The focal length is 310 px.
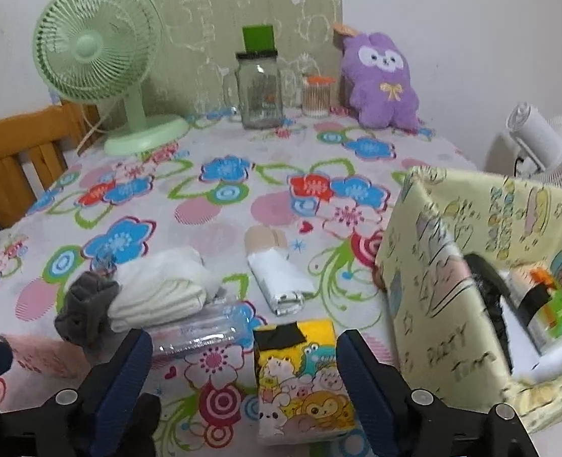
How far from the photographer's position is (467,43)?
54.6 centimetres

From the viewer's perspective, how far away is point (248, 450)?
142mm

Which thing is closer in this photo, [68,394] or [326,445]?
[68,394]

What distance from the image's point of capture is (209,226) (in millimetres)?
309

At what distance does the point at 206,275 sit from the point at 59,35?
0.44 meters

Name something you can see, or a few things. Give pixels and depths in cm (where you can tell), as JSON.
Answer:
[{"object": "yellow-green fabric box", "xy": [438, 271], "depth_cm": 13.2}, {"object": "purple plush", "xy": [382, 84], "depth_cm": 49.9}, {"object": "white roll", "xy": [276, 271], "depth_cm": 23.0}, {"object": "folded white towel", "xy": [165, 286], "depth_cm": 19.0}, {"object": "clear plastic packet", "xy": [206, 332]}, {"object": "yellow cartoon tissue pack", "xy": [302, 382], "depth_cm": 15.5}]

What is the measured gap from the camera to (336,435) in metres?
0.14

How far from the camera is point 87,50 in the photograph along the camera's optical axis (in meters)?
0.33

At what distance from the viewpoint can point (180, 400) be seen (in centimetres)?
16.6

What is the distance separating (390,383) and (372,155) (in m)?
0.40

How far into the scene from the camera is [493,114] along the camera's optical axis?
0.65 meters

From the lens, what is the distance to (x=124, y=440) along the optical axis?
76 mm

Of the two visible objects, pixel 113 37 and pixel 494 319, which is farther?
pixel 113 37

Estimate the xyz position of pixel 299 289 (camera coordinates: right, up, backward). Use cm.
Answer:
(1.4, -4.3, -21.7)

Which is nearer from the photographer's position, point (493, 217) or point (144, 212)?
point (493, 217)

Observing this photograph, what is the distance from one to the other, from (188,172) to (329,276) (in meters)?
0.26

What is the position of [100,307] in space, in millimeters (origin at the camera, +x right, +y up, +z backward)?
(-118, -51, -175)

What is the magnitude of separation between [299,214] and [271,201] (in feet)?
0.13
